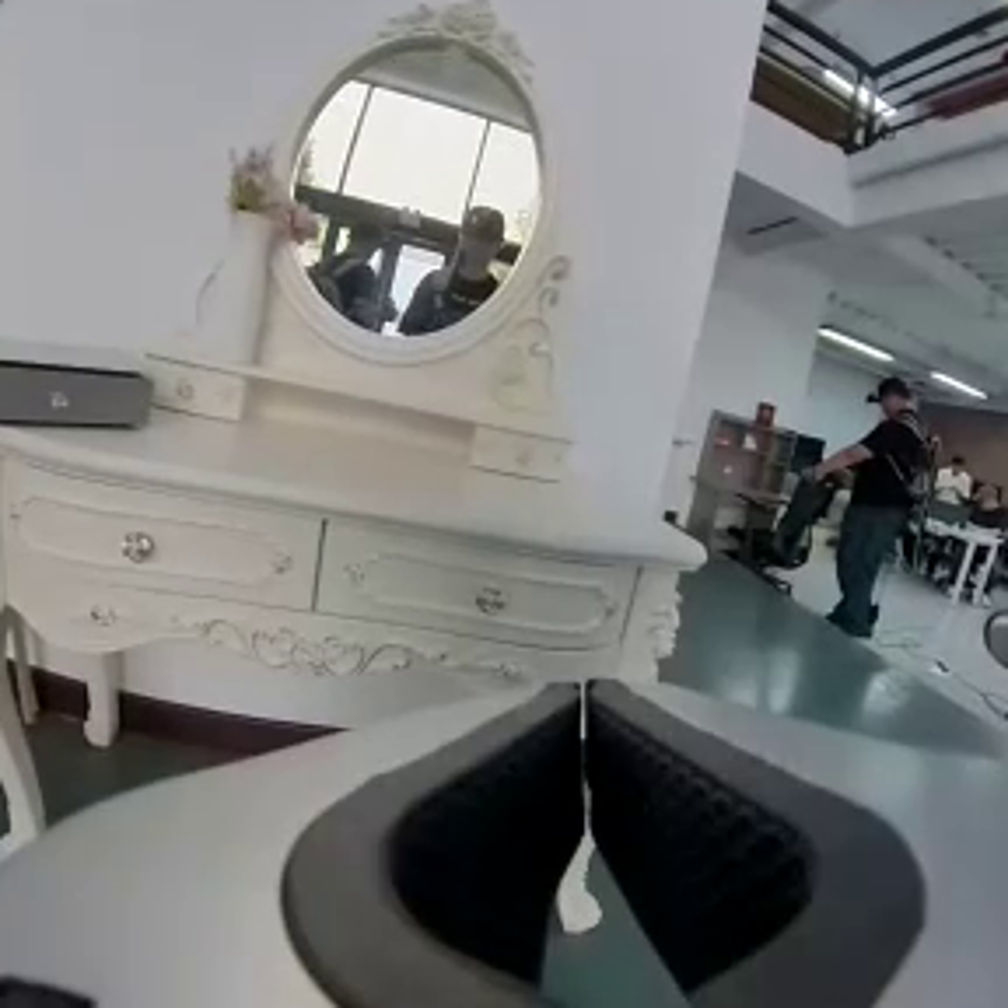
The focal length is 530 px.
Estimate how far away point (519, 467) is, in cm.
89.3
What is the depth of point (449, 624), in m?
0.608
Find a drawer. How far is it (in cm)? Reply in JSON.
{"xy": [404, 579], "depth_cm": 58.7}
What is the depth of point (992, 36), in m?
2.262
